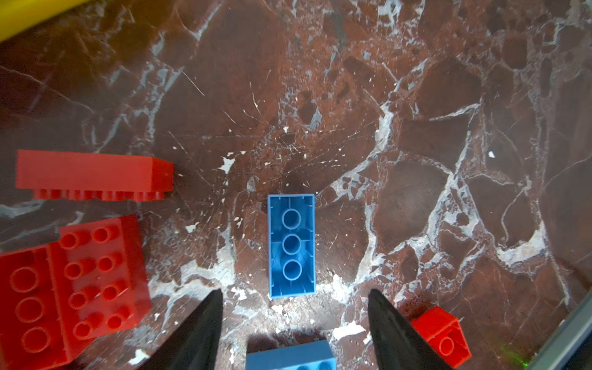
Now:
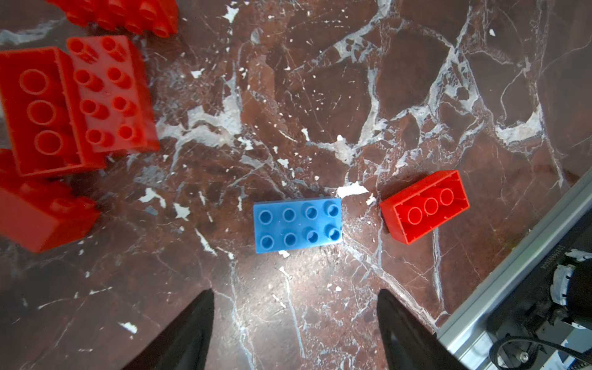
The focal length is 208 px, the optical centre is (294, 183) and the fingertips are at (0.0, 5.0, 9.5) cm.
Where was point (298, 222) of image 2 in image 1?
out of view
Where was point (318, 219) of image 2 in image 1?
out of view
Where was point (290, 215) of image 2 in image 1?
out of view
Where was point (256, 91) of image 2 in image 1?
[251, 239]
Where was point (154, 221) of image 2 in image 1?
out of view
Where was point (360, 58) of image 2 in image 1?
[357, 195]
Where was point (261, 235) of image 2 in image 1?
out of view
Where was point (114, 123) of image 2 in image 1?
[102, 312]
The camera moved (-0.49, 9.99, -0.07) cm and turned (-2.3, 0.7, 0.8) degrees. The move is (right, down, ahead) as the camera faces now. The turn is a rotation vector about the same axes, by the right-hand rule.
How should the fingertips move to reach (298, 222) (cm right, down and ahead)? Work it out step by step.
Match in image 1: out of view, so can't triangulate
Depth ≈ 14.7 cm
Right of the camera ≈ 0.3 cm
Down from the camera ≈ 2.6 cm
Offset = (right, down, depth) - fingertips = (0.3, 2.6, 14.7) - (0.0, 5.0, 9.5) = (0.3, -2.4, 5.2) cm
Would the fingertips close on that exact spot? no
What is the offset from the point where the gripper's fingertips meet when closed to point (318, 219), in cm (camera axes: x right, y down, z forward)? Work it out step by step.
Match in image 1: out of view, so can't triangulate
Depth ≈ 15.0 cm
Right of the camera ≈ 1.7 cm
Down from the camera ≈ 2.4 cm
Offset = (right, down, depth) - fingertips = (1.7, 2.4, 15.0) - (0.0, 5.0, 9.5) = (1.7, -2.6, 5.5) cm
Would the fingertips close on that exact spot? no
